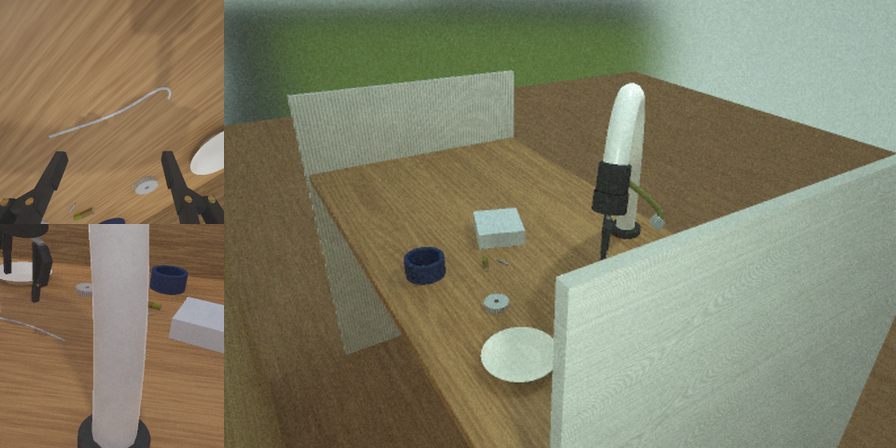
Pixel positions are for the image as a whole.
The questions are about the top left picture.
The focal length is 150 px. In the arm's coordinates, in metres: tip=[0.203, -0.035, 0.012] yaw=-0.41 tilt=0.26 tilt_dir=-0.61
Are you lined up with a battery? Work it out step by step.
Battery: pixel (84, 214)
Spot straight below the gripper: (100, 103)
Error right in the image ≈ -0.071 m
Error up in the image ≈ -0.289 m
Image right, in the arm's axes = (cos(yaw), sin(yaw)) = (cos(-0.41), sin(-0.41)) = (0.917, -0.399)
Image up, in the arm's axes = (-sin(yaw), cos(yaw)) = (0.399, 0.917)
Move = error right × image right + error up × image up = -0.071 × (0.917, -0.399) + (-0.289) × (0.399, 0.917) = (-0.180, -0.237) m
Target = tip + move = (0.203, -0.035) + (-0.180, -0.237) = (0.023, -0.272) m
Distance to move = √((-0.180)² + (-0.237)²) = 0.298 m
Lined up (within 0.02 m)? 0.298 ≥ 0.02, so no
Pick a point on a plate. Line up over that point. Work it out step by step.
Plate: pixel (222, 150)
Spot straight below the gripper: (100, 103)
Error right in the image ≈ 0.276 m
Error up in the image ≈ -0.164 m
Image right, in the arm's axes = (cos(yaw), sin(yaw)) = (cos(-0.41), sin(-0.41)) = (0.917, -0.399)
Image up, in the arm's axes = (-sin(yaw), cos(yaw)) = (0.399, 0.917)
Move = error right × image right + error up × image up = 0.276 × (0.917, -0.399) + (-0.164) × (0.399, 0.917) = (0.188, -0.261) m
Target = tip + move = (0.203, -0.035) + (0.188, -0.261) = (0.391, -0.296) m
Distance to move = √(0.188² + (-0.261)²) = 0.322 m
Lined up already (within 0.02 m)? 0.322 ≥ 0.02, so no
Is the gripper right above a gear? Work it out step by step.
Gear: pixel (145, 182)
Spot straight below the gripper: (100, 103)
Error right in the image ≈ 0.079 m
Error up in the image ≈ -0.208 m
Image right, in the arm's axes = (cos(yaw), sin(yaw)) = (cos(-0.41), sin(-0.41)) = (0.917, -0.399)
Image up, in the arm's axes = (-sin(yaw), cos(yaw)) = (0.399, 0.917)
Move = error right × image right + error up × image up = 0.079 × (0.917, -0.399) + (-0.208) × (0.399, 0.917) = (-0.011, -0.222) m
Target = tip + move = (0.203, -0.035) + (-0.011, -0.222) = (0.192, -0.257) m
Distance to move = √((-0.011)² + (-0.222)²) = 0.222 m
Lined up (within 0.02 m)? 0.222 ≥ 0.02, so no
